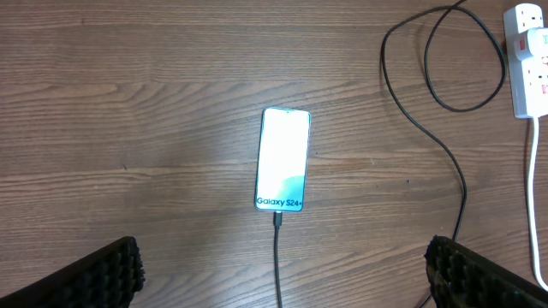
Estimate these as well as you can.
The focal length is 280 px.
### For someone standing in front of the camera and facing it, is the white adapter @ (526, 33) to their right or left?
Left.

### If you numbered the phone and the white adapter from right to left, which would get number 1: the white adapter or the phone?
The white adapter.

